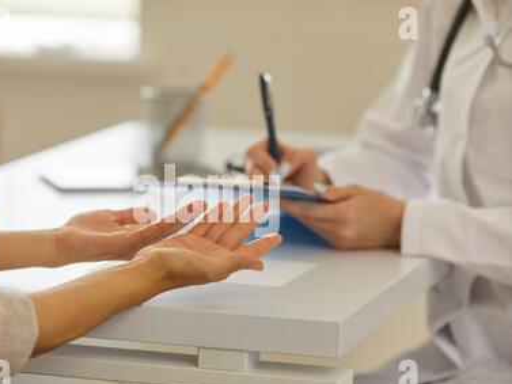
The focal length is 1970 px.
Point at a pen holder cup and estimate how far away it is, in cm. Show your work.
Location: (165, 120)
Endpoints: (166, 87), (184, 163)
Size in pixels = √((184 − 166)² + (163 − 87)²) = 78 px
Physical size ≈ 10.6 cm
Distance = focal length × physical size / size in pixels = 1970 × 10.6 / 78 = 267.7 cm
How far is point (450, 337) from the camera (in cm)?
233.7
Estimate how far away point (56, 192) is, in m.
2.330
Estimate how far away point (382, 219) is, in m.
2.128
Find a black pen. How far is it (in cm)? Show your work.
Location: (270, 121)
Endpoints: (262, 72), (283, 177)
Size in pixels = √((283 − 262)² + (177 − 72)²) = 107 px
Physical size ≈ 12.2 cm
Distance = focal length × physical size / size in pixels = 1970 × 12.2 / 107 = 224.6 cm
